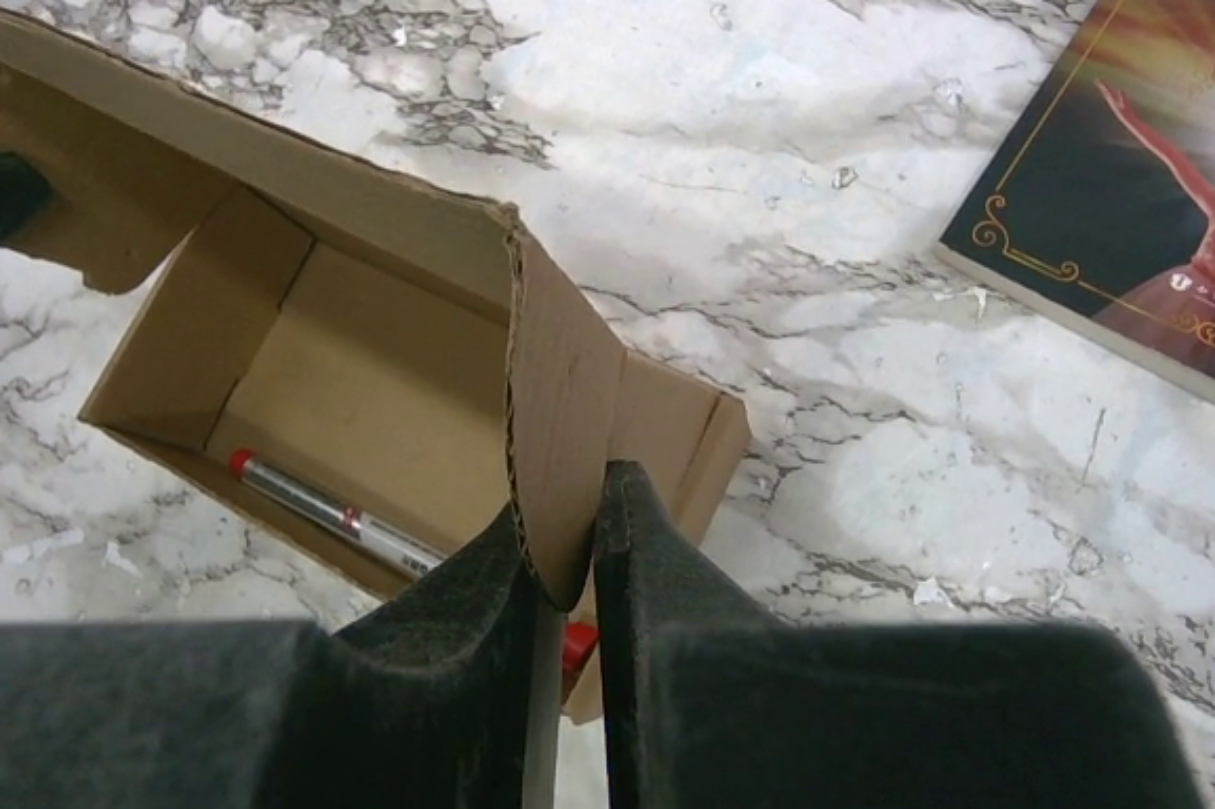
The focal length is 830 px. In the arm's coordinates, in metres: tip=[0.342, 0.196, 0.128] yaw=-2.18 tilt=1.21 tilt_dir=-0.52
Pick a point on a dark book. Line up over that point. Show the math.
Dark book: pixel (1131, 209)
Spot straight below the gripper: (681, 542)
Offset right in the picture ≈ 0.139 m
Offset up in the picture ≈ 0.089 m
Picture right, in the arm's axes = (cos(yaw), sin(yaw)) = (cos(-2.18), sin(-2.18)) = (-0.572, -0.820)
Picture up, in the arm's axes = (-sin(yaw), cos(yaw)) = (0.820, -0.572)
Move = offset right × picture right + offset up × picture up = 0.139 × (-0.572, -0.820) + 0.089 × (0.820, -0.572) = (-0.007, -0.165) m
Goal = tip + move = (0.342, 0.196) + (-0.007, -0.165) = (0.335, 0.031) m
Length of the move = √((-0.007)² + (-0.165)²) = 0.165 m
Lined up before moving (within 0.02 m)? 0.165 ≥ 0.02, so no
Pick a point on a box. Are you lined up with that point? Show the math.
Box: pixel (363, 325)
Spot straight below the gripper: (681, 542)
Offset right in the picture ≈ -0.103 m
Offset up in the picture ≈ 0.074 m
Picture right, in the arm's axes = (cos(yaw), sin(yaw)) = (cos(-2.18), sin(-2.18)) = (-0.572, -0.820)
Picture up, in the arm's axes = (-sin(yaw), cos(yaw)) = (0.820, -0.572)
Move = offset right × picture right + offset up × picture up = -0.103 × (-0.572, -0.820) + 0.074 × (0.820, -0.572) = (0.120, 0.042) m
Goal = tip + move = (0.342, 0.196) + (0.120, 0.042) = (0.462, 0.238) m
Length of the move = √(0.120² + 0.042²) = 0.127 m
Lined up (within 0.02 m)? 0.127 ≥ 0.02, so no
